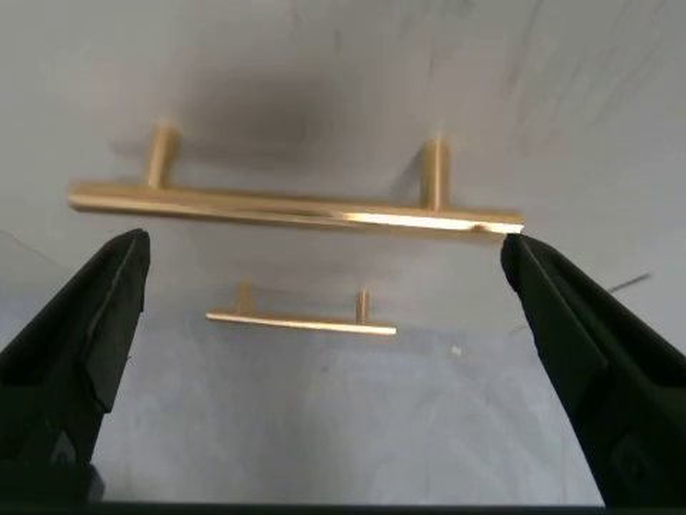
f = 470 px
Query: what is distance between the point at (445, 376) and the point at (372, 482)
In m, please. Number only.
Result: 0.144
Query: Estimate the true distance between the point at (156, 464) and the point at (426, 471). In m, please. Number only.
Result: 0.300
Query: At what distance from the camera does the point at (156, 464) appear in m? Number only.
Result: 0.506
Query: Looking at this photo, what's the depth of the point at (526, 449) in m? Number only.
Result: 0.539
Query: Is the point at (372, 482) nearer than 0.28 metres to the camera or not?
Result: no
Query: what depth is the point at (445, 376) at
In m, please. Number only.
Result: 0.559
